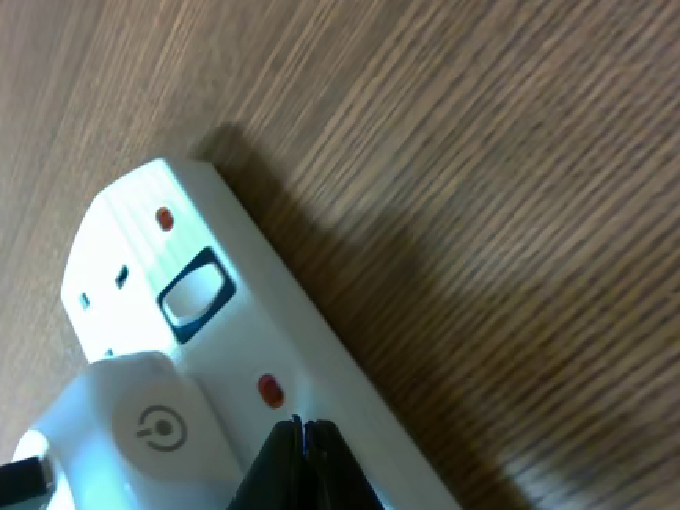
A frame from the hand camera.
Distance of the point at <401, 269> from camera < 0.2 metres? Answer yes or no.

Yes.

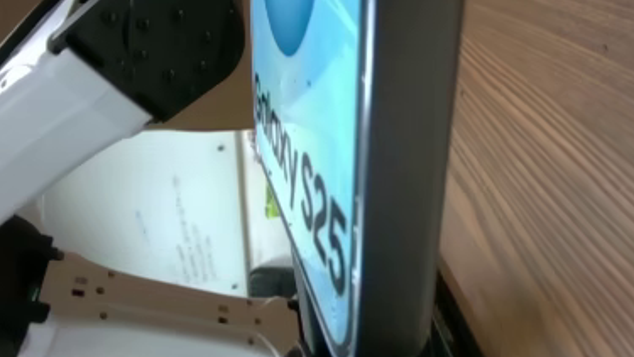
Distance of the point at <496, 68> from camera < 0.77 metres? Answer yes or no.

Yes.

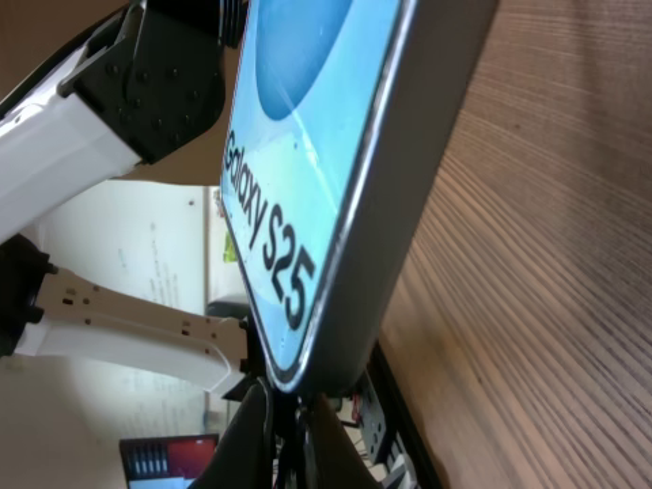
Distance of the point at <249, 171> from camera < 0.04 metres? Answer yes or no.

No.

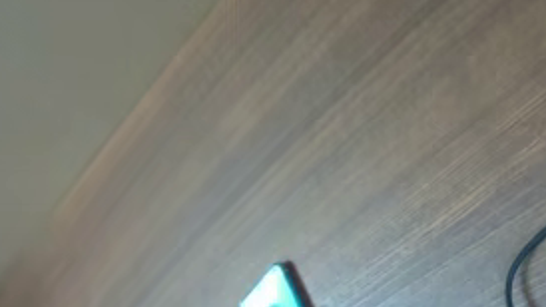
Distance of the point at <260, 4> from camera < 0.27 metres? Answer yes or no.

No.

